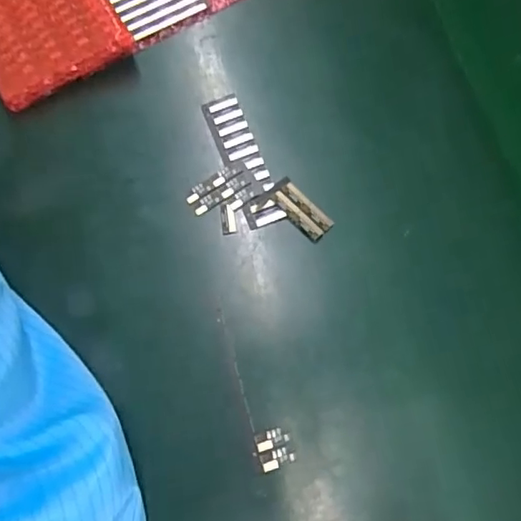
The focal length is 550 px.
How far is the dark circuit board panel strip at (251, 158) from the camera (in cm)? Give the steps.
Edge pixels: (212, 100), (255, 229)
Actual size ≈ 8.9 cm
Size in pixels = sqrt((255 - 212)^2 + (229 - 100)^2) = 136 px
Distance = focal length * actual size / size in pixels = 550 * 8.9 / 136 = 36.0 cm
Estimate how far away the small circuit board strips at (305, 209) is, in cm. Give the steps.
Edge pixels: (274, 185), (325, 234)
Actual size ≈ 4.5 cm
Size in pixels = sqrt((325 - 274)^2 + (234 - 185)^2) = 71 px
Distance = focal length * actual size / size in pixels = 550 * 4.5 / 71 = 34.9 cm
